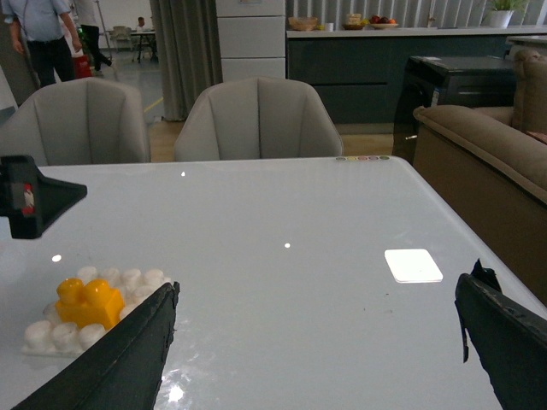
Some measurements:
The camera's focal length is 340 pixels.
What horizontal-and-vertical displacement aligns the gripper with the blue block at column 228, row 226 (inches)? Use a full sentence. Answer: I can't see the blue block here.
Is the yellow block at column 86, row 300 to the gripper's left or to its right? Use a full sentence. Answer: Compared with the jaws, the yellow block at column 86, row 300 is off to the left.
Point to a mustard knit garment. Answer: I don't see the mustard knit garment anywhere in the frame.
